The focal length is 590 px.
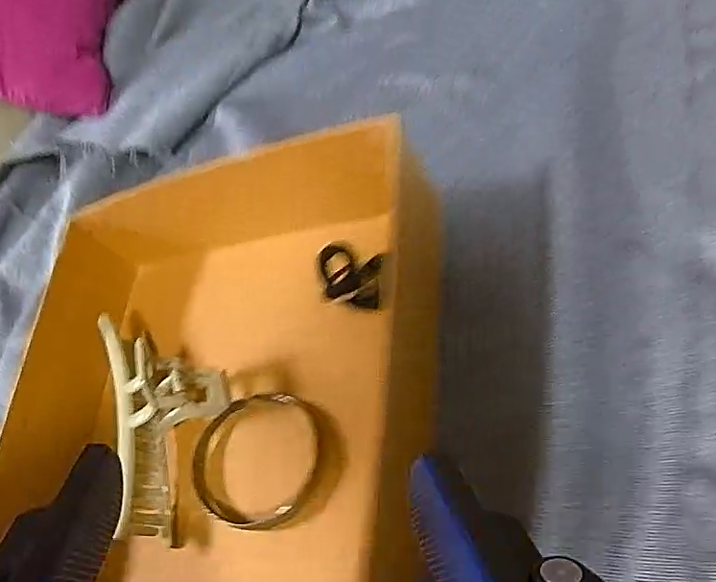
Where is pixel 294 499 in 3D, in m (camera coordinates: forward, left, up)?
(0.222, 0.024, -0.083)

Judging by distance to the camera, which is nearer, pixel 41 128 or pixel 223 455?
pixel 223 455

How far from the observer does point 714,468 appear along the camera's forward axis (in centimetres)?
18.0

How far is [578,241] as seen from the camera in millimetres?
238

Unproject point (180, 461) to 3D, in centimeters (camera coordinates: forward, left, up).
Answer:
(25.6, 8.1, -8.0)

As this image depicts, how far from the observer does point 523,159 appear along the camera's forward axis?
27.7 cm

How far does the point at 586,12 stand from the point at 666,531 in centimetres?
30.9

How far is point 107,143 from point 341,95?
0.190 m

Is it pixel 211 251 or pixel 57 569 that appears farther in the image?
pixel 211 251

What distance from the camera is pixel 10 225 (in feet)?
1.457

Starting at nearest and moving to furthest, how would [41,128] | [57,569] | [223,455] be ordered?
[57,569] < [223,455] < [41,128]

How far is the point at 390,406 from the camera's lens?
17.8 cm

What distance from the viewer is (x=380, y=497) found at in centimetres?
16.4

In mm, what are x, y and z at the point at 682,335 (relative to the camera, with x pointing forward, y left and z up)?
(210, -132, -17)

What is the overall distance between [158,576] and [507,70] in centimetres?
32.6

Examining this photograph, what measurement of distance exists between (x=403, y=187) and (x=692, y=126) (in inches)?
6.63

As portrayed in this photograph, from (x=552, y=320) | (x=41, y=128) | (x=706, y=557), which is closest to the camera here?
(x=706, y=557)

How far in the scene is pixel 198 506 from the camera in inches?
9.54

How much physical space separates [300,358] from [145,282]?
0.426 feet

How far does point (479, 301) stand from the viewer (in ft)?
0.814

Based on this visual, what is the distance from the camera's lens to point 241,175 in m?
0.271

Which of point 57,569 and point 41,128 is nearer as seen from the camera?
point 57,569

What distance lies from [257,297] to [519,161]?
0.484 ft
